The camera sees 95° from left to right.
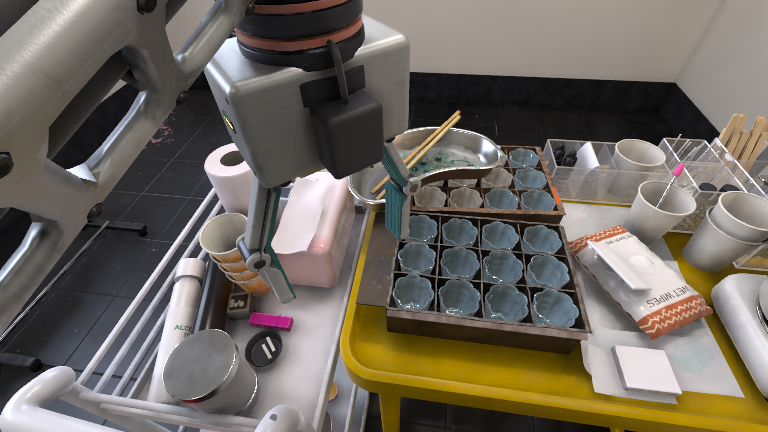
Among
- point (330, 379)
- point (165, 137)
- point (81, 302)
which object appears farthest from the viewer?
point (165, 137)

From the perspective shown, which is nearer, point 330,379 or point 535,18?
point 330,379

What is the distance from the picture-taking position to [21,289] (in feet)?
0.296

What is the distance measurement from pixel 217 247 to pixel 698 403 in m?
0.646

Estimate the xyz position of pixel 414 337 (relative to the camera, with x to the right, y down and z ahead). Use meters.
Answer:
(0.040, 0.158, 0.457)

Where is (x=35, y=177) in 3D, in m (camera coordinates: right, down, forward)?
(-0.072, -0.008, 0.072)

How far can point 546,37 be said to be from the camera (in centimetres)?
205.0

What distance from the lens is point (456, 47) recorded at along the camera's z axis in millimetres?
2162

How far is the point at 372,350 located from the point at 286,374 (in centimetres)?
17.6

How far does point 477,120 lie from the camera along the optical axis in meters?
2.259

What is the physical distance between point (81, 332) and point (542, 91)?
267.1 cm

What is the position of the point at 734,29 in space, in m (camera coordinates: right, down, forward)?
(1.722, -0.916, 1.732)

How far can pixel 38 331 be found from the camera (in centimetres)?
133.8

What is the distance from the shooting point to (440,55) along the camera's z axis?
2.210 metres

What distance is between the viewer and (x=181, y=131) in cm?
225.8

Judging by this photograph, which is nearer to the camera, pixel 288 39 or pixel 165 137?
pixel 288 39

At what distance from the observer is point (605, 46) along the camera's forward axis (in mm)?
2040

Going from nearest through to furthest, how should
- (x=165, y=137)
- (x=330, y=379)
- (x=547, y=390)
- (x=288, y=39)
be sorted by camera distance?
1. (x=288, y=39)
2. (x=547, y=390)
3. (x=330, y=379)
4. (x=165, y=137)

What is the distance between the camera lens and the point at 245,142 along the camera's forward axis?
170mm

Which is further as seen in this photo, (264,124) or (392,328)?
(392,328)

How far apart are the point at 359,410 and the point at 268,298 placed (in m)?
0.584

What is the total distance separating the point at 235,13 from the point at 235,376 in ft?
1.416

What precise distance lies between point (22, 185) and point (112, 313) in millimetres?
1690
